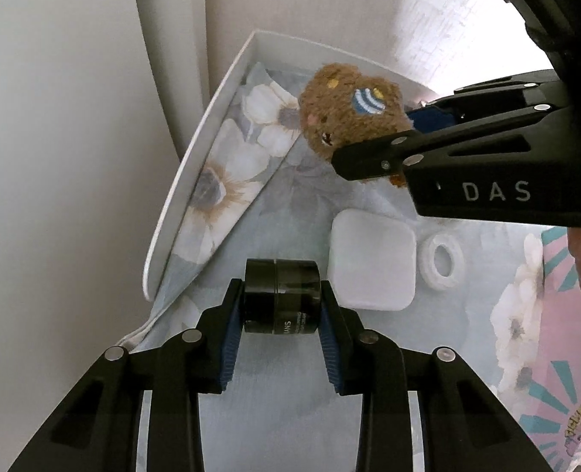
* **the white rounded case at (372, 258) camera range:** 15.8 centimetres
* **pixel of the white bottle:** not found
* **black cylindrical jar in frame:** Y
* **straight-line distance the surface at (454, 341) to the white box at (194, 164):** 23.6 centimetres
* **extra camera distance the surface at (252, 168) compared to the surface at (199, 264):** 2.6 centimetres
* **real distance the surface at (235, 274) to the surface at (307, 75):** 19.4 centimetres
